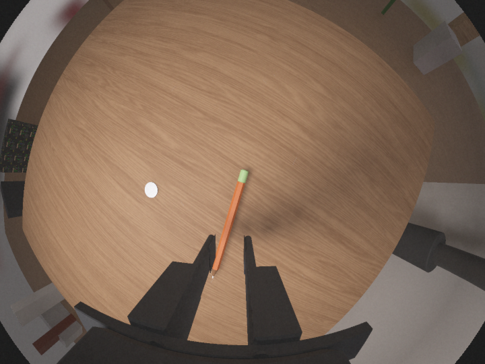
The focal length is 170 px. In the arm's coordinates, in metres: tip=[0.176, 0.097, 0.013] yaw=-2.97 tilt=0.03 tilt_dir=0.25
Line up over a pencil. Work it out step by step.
Pencil: pixel (230, 220)
Spot straight below the gripper: (232, 234)
Offset right in the picture ≈ -0.003 m
Offset up in the picture ≈ 0.020 m
Picture right, in the arm's axes = (cos(yaw), sin(yaw)) = (cos(-2.97), sin(-2.97)) = (-0.985, -0.171)
Picture up, in the arm's axes = (-sin(yaw), cos(yaw)) = (0.171, -0.985)
Move = offset right · picture right + offset up · picture up = -0.003 · (-0.985, -0.171) + 0.020 · (0.171, -0.985) = (0.006, -0.019) m
Goal = tip + move = (0.176, 0.097) + (0.006, -0.019) = (0.182, 0.078) m
Distance to move = √(0.006² + (-0.019)²) = 0.01992 m
Already lined up (within 0.02 m)? 0.01992 < 0.02, so yes
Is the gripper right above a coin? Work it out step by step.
Coin: pixel (151, 189)
Spot straight below the gripper: (232, 234)
Offset right in the picture ≈ -0.103 m
Offset up in the picture ≈ 0.049 m
Picture right, in the arm's axes = (cos(yaw), sin(yaw)) = (cos(-2.97), sin(-2.97)) = (-0.985, -0.171)
Picture up, in the arm's axes = (-sin(yaw), cos(yaw)) = (0.171, -0.985)
Move = offset right · picture right + offset up · picture up = -0.103 · (-0.985, -0.171) + 0.049 · (0.171, -0.985) = (0.110, -0.031) m
Goal = tip + move = (0.176, 0.097) + (0.110, -0.031) = (0.286, 0.066) m
Distance to move = √(0.110² + (-0.031)²) = 0.114 m
Lined up (within 0.02 m)? 0.114 ≥ 0.02, so no
